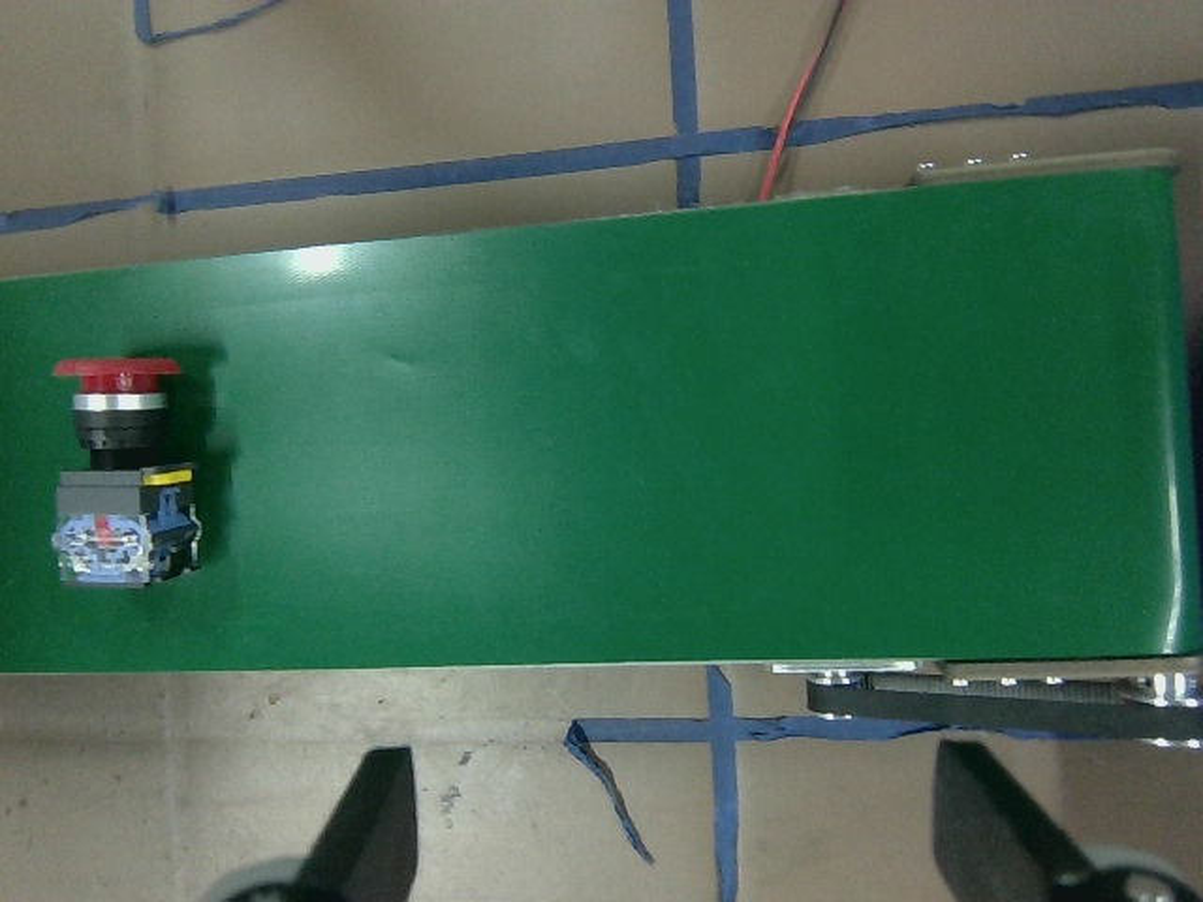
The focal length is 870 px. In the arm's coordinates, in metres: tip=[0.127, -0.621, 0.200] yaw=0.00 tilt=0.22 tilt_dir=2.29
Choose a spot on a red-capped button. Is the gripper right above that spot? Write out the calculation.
Red-capped button: at (102, 374)
Where the gripper would land: (704, 652)
Gap right in the image ≈ -0.204 m
Gap up in the image ≈ 0.099 m
Image right, in the arm's axes = (cos(yaw), sin(yaw)) = (cos(0.00), sin(0.00)) = (1.000, 0.000)
Image up, in the arm's axes = (-sin(yaw), cos(yaw)) = (0.000, 1.000)
Move = gap right * image right + gap up * image up = -0.204 * (1.000, 0.000) + 0.099 * (0.000, 1.000) = (-0.204, 0.099) m
Goal = tip + move = (0.127, -0.621) + (-0.204, 0.099) = (-0.077, -0.522) m
Distance to move = sqrt((-0.204)^2 + 0.099^2) = 0.227 m
Lined up (within 0.02 m)? 0.227 >= 0.02, so no
